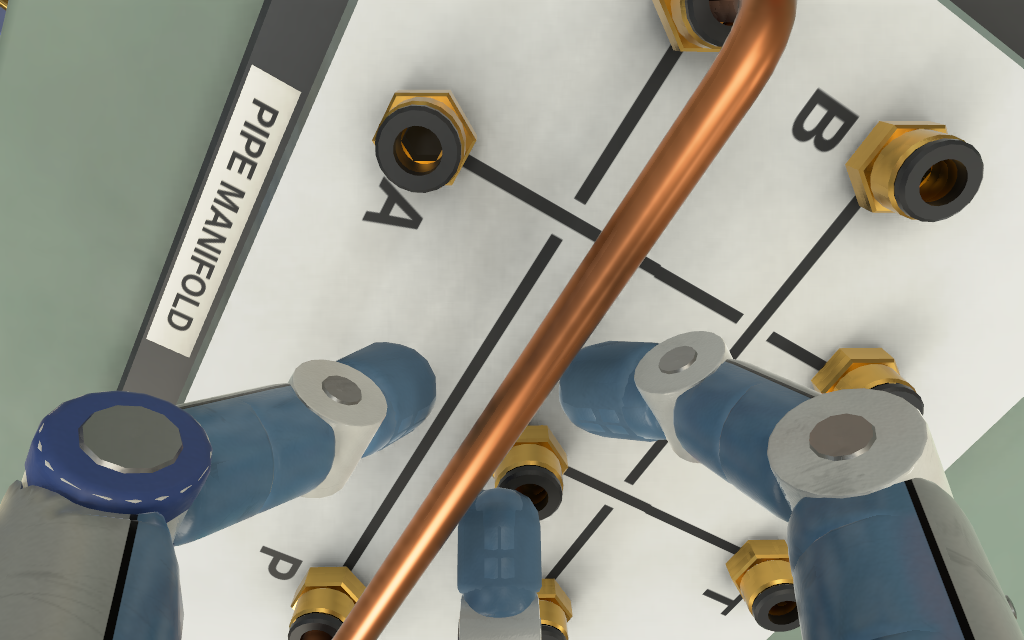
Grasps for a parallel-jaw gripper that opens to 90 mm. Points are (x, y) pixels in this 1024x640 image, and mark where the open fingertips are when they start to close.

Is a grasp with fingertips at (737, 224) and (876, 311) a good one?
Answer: No

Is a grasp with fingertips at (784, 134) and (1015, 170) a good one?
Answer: Yes

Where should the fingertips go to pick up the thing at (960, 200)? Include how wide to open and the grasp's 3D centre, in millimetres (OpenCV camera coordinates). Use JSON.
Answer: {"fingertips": [[843, 257], [957, 62]], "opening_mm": 43, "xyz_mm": [81, -32, 135]}

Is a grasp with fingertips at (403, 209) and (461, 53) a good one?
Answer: Yes

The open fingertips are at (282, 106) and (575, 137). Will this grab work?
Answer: No

